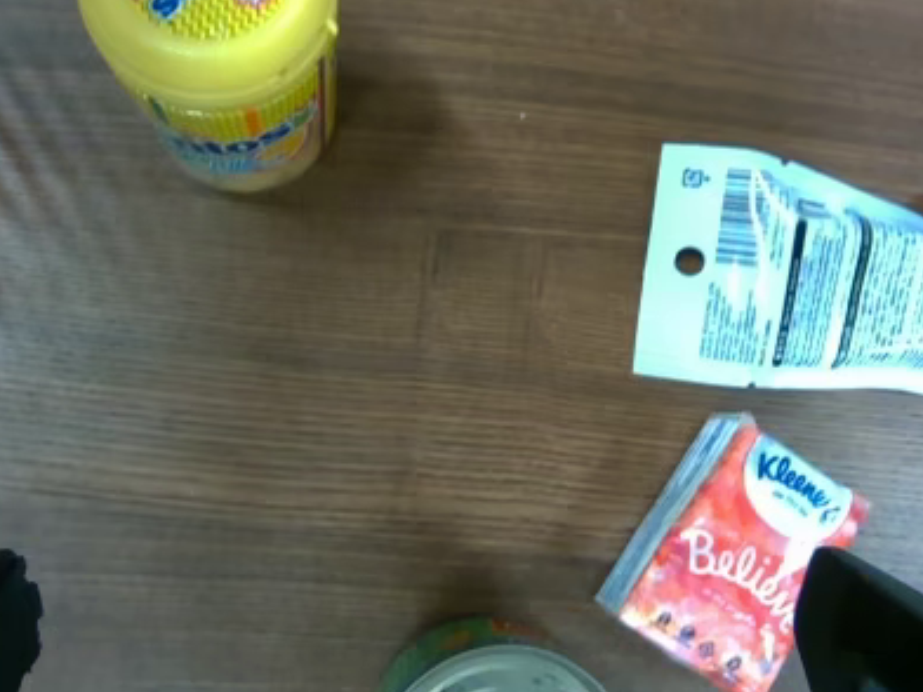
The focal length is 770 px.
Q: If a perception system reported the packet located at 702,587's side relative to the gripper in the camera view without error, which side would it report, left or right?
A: right
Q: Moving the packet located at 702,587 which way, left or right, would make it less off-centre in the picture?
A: left
